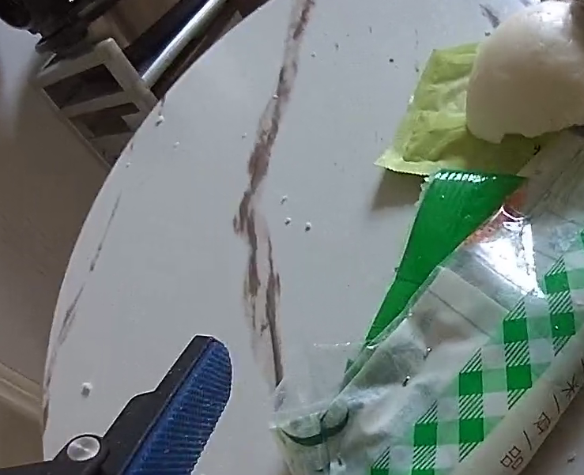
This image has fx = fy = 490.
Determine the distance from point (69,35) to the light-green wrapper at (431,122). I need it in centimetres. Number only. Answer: 70.2
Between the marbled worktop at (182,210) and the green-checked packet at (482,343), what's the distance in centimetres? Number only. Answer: 16.9
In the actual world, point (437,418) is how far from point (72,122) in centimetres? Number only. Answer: 90.4
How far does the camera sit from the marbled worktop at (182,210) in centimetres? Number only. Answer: 24.0
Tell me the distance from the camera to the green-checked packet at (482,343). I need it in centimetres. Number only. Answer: 10.6
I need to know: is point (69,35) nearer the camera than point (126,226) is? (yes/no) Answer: No.
